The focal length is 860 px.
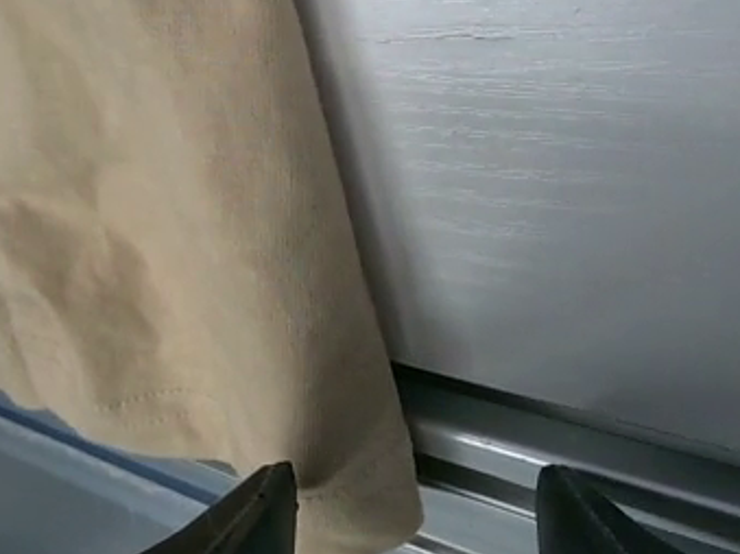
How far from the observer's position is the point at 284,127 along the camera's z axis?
0.128 meters

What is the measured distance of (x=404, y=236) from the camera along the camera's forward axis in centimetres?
13.7

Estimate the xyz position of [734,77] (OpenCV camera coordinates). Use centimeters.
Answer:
(3.9, -2.1, 9.1)

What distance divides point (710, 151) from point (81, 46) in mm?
101

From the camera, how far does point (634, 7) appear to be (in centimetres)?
9.3

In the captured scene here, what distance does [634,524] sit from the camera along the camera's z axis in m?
0.103

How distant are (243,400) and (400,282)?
0.038m

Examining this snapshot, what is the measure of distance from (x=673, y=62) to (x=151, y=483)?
8.52 inches

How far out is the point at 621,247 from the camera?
0.114m

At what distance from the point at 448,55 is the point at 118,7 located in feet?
0.168

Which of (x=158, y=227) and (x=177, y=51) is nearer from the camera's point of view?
(x=177, y=51)

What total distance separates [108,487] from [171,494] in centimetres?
4.2

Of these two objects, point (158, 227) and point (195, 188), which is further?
point (158, 227)

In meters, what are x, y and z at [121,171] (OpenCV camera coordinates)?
(-0.045, -0.019, 0.162)

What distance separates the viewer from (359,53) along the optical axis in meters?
0.119

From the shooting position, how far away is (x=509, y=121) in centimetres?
11.2

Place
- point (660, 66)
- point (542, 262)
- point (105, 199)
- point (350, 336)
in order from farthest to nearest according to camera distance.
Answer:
1. point (105, 199)
2. point (350, 336)
3. point (542, 262)
4. point (660, 66)

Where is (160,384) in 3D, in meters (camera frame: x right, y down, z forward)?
(-0.047, 0.024, 0.194)

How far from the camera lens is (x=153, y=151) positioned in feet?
0.475

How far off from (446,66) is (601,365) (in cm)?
5.1

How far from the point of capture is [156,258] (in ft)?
0.559

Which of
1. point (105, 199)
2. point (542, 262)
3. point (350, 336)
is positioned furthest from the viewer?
point (105, 199)

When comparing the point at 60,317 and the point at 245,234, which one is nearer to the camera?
the point at 245,234
